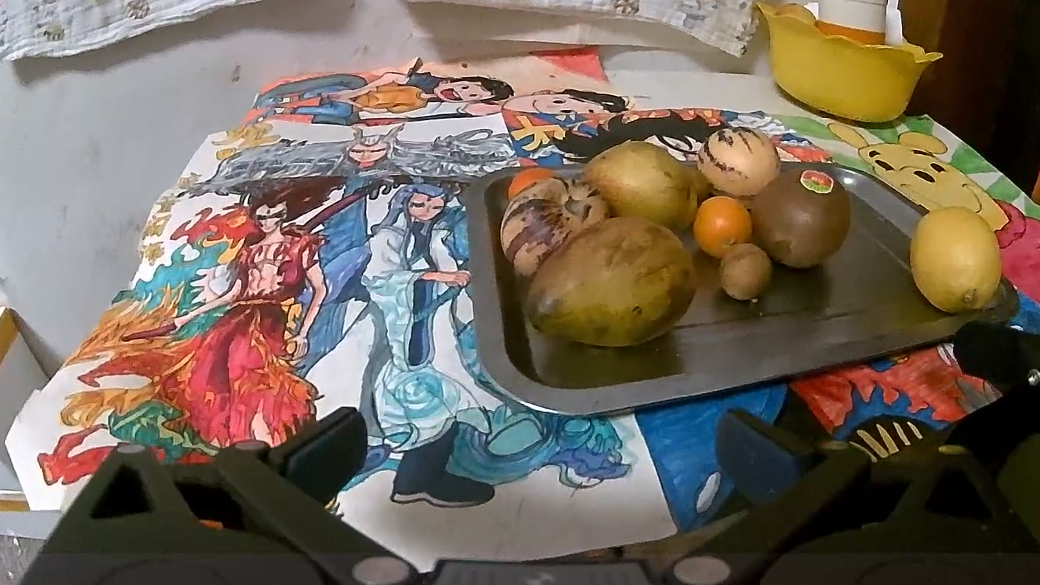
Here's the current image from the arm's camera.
Q: In a horizontally flipped copy of this photo, which side would the yellow fruit at 956,265 be on compared with the small round brown fruit at 747,272, left or right?
A: left
Q: Suppose the image is rotated so its left edge becomes the top edge. Would the yellow-green fruit at 619,282 be above or below the yellow fruit at 956,265?
A: above
